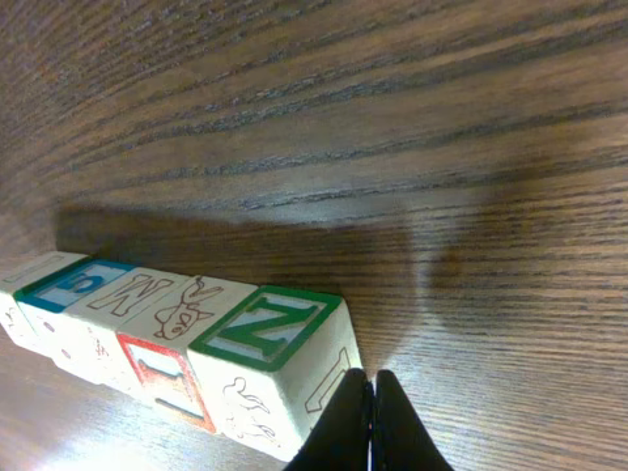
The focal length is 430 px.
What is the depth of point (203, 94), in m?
0.103
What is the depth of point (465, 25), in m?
0.069
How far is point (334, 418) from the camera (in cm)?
6.9
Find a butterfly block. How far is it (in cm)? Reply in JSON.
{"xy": [274, 355], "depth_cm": 9.5}
